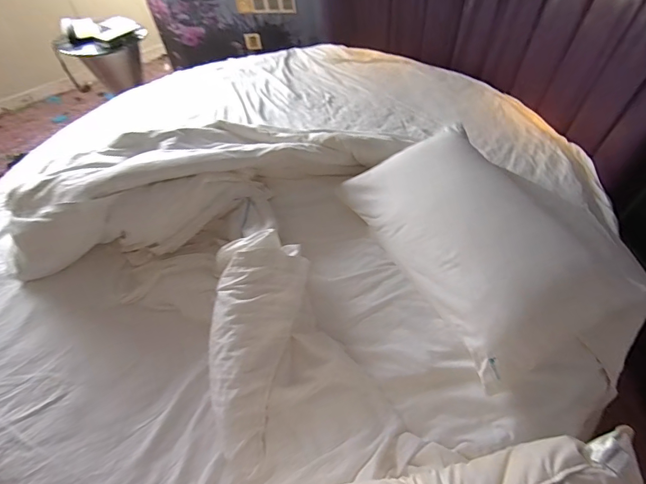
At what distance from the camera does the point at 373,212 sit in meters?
1.117

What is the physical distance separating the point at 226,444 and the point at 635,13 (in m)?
1.655

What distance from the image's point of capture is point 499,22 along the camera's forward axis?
1.510m

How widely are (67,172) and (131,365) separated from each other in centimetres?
59.2

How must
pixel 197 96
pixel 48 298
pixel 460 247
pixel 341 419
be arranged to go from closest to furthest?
pixel 341 419 → pixel 460 247 → pixel 48 298 → pixel 197 96

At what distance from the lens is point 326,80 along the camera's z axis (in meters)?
1.796

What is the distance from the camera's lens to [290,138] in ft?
4.171

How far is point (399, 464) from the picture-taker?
27.51 inches

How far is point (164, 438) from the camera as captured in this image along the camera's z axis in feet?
2.659

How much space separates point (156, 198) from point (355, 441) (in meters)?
0.826

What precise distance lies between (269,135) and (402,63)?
0.980 metres

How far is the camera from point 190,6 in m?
2.214

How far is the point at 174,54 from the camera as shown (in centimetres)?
247.8

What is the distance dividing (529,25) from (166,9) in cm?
199.9

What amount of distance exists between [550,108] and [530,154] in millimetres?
297

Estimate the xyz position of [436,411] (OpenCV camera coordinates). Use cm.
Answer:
(25.7, 38.4, 77.2)

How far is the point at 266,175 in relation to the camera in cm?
125.2

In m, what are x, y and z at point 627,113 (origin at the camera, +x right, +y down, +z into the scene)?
(1.052, -0.441, 1.179)

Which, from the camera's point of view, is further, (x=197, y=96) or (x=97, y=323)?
(x=197, y=96)

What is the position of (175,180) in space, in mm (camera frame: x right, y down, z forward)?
(-411, -170, 1065)

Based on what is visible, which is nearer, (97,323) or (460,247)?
(460,247)

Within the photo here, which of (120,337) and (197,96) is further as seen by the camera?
(197,96)

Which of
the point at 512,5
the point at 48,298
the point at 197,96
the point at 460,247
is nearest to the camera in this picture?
the point at 460,247
